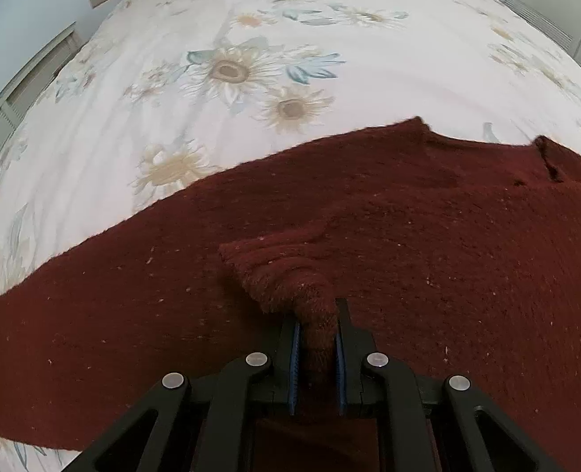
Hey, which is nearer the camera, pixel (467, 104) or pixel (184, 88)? pixel (467, 104)
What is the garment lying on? The garment is lying on a white floral cloth.
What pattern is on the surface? Flowers on white fabric
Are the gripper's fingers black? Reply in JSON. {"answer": "yes"}
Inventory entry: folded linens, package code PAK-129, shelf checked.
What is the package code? PAK-129
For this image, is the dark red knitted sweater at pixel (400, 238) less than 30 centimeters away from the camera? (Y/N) Y
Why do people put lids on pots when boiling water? A lid traps heat, so the water boils faster.
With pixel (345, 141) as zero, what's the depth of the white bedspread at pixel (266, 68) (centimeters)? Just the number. 8.5
